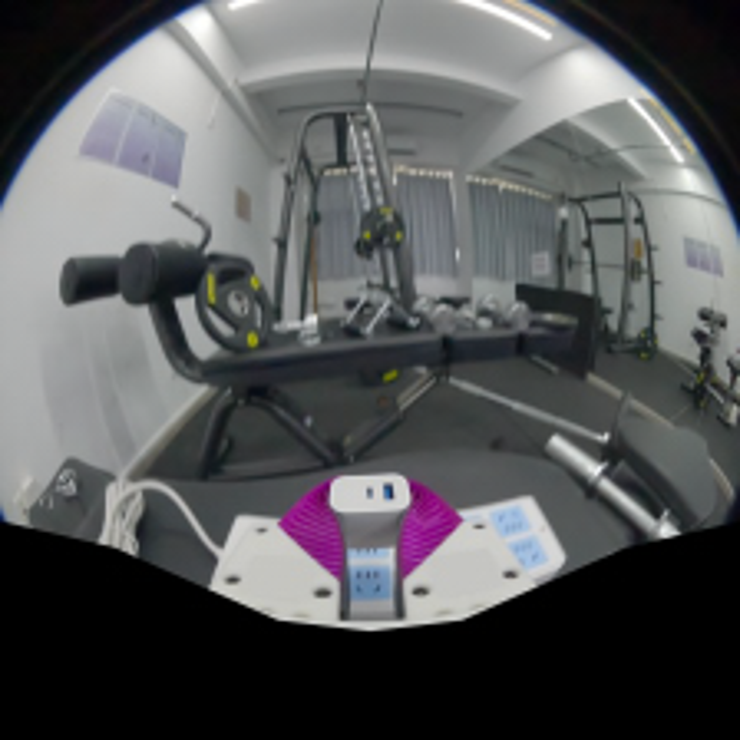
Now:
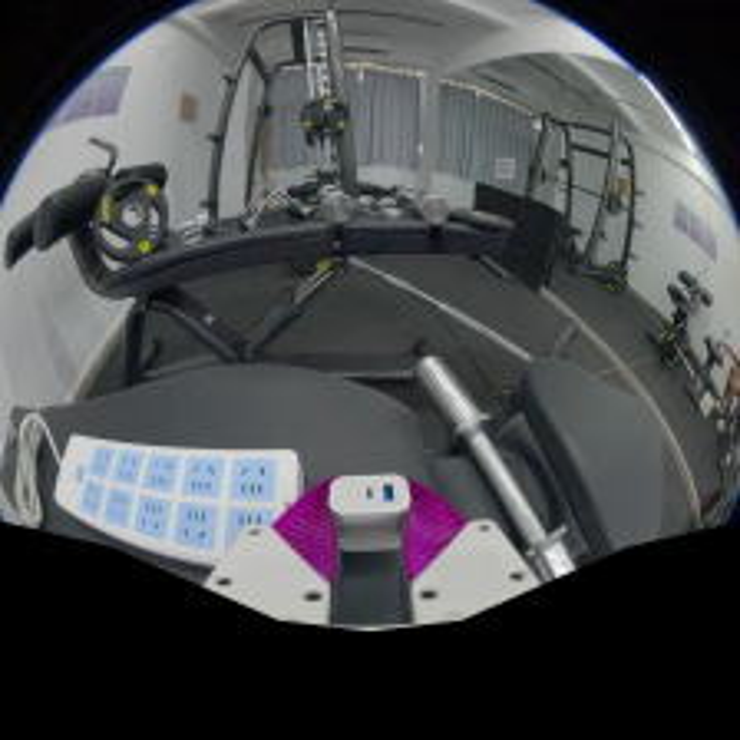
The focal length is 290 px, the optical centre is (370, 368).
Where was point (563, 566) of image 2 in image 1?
[672, 533]
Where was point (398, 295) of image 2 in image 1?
[464, 402]
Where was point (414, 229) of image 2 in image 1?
[506, 337]
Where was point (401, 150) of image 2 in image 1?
[440, 257]
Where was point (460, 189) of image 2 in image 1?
[500, 292]
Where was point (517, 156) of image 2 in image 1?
[546, 249]
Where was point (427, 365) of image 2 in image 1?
[554, 443]
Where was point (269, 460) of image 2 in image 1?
[513, 505]
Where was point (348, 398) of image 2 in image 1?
[527, 465]
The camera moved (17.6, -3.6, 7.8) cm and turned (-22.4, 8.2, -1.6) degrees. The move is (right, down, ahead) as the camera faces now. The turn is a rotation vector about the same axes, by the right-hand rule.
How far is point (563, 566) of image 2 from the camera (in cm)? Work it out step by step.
Match in image 1: (672, 533)
Lens distortion: too large to triangulate
Depth ≈ 17.1 cm
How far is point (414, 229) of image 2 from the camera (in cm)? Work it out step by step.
Match in image 1: (506, 337)
Lens distortion: too large to triangulate
Depth ≈ 62.7 cm
